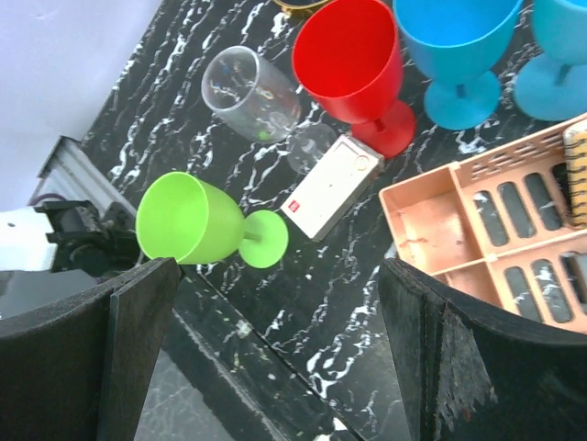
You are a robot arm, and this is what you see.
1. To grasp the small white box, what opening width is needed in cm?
I'd say 6.0 centimetres.
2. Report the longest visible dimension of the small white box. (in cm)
Roughly 11.5 centimetres.
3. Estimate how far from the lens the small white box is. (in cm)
Roughly 39.3 centimetres.
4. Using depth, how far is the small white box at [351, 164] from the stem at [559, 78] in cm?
Approximately 21.1 centimetres.
